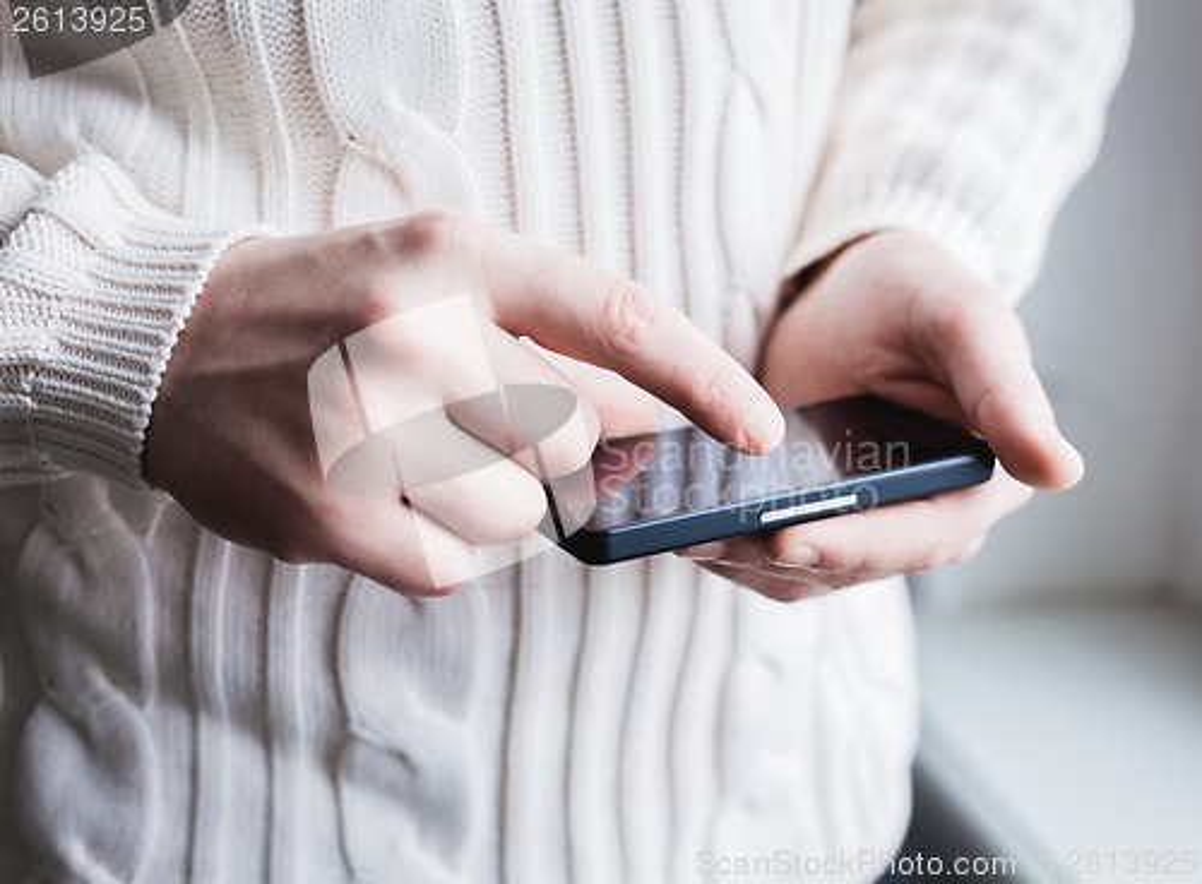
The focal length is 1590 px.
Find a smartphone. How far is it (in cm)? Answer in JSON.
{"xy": [765, 484], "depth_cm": 42.8}
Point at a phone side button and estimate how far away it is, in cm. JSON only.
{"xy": [808, 508], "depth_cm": 40.6}
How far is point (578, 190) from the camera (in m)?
0.46
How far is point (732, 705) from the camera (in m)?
0.50
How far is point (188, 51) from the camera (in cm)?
42.7
